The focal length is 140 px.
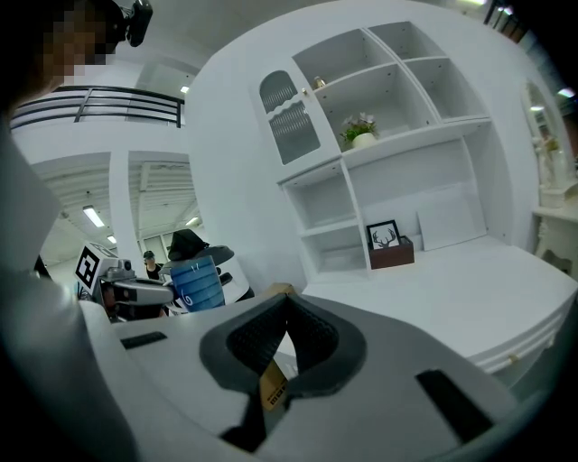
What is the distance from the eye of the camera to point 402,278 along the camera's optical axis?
0.42m

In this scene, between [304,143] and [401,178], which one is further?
[401,178]

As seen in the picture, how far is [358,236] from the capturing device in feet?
2.32

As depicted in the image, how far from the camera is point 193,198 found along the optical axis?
350.3 cm

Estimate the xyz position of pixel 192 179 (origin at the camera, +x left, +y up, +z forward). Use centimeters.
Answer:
(126.2, 65.4, 150.7)

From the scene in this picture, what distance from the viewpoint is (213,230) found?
4.661 ft

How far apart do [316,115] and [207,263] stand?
0.61 meters

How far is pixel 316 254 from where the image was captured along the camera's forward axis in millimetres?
733

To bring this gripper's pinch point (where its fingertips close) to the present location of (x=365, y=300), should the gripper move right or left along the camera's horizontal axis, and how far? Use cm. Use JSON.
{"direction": "right", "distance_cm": 26.9}

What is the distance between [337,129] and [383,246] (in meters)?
0.64

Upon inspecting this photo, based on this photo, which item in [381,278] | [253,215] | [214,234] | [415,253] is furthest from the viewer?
[214,234]

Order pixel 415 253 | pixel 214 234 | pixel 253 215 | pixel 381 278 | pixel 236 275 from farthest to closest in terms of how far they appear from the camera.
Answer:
pixel 214 234
pixel 253 215
pixel 236 275
pixel 415 253
pixel 381 278

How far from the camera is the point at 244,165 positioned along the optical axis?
1.01 metres

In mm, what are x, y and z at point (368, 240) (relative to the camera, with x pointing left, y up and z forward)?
(-409, -59, 655)

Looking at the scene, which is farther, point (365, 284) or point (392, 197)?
point (392, 197)

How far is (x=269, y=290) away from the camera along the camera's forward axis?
34.60 inches

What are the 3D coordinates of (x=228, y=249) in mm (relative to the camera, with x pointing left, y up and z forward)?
(482, -160, 1012)

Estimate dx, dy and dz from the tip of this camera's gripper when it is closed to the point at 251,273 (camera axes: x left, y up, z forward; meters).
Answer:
(0.348, -0.366, 1.110)

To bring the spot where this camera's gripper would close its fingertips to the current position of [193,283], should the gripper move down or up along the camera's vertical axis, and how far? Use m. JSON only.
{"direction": "down", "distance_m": 0.027}

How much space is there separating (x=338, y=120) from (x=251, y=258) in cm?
118.0

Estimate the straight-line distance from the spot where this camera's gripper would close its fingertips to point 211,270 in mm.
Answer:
150

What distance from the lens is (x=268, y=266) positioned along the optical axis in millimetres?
1085

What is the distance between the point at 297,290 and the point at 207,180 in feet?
4.68

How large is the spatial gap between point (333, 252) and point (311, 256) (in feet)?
0.66

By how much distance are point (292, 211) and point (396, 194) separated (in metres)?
0.54

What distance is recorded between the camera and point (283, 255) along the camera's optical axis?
3.240 ft
